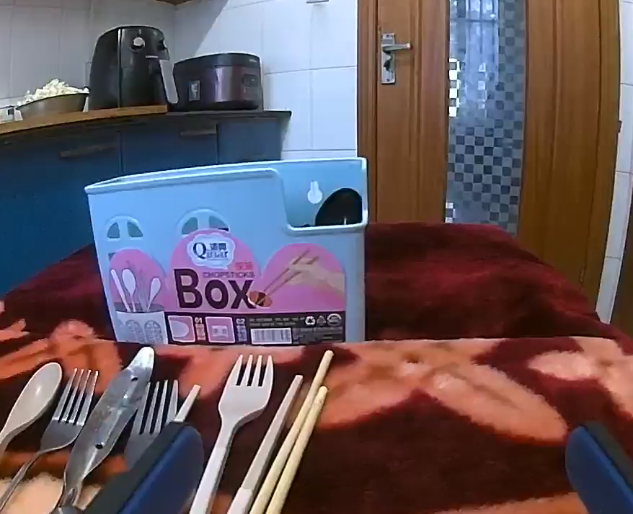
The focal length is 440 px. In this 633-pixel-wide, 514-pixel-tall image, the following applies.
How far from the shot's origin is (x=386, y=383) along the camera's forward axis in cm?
22.6

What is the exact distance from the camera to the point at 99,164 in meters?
0.847

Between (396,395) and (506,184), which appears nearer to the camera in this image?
(396,395)

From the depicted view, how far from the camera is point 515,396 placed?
0.201 m

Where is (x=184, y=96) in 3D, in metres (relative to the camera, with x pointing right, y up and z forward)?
(-0.453, 0.536, 1.373)

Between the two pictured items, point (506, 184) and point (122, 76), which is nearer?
point (122, 76)

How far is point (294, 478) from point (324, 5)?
1.582 m

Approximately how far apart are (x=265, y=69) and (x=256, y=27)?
0.178 meters

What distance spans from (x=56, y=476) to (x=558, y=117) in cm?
147.6

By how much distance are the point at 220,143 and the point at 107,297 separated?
40.70 inches

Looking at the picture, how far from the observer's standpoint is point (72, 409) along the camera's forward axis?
0.676 ft

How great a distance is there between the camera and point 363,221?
0.888 ft

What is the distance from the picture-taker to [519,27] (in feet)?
3.883

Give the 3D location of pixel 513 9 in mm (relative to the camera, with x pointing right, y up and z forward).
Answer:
(599, 828, 1172)

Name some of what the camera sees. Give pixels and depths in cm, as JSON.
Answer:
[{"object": "white fork", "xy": [236, 410], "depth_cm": 20.4}, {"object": "beige spoon", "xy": [32, 394], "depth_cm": 20.8}, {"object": "wooden door", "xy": [481, 36], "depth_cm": 124.3}, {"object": "metal knife", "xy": [110, 419], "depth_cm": 19.6}]

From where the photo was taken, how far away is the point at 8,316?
36.2 centimetres

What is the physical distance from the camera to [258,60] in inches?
56.80

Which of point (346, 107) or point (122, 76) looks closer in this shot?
point (122, 76)
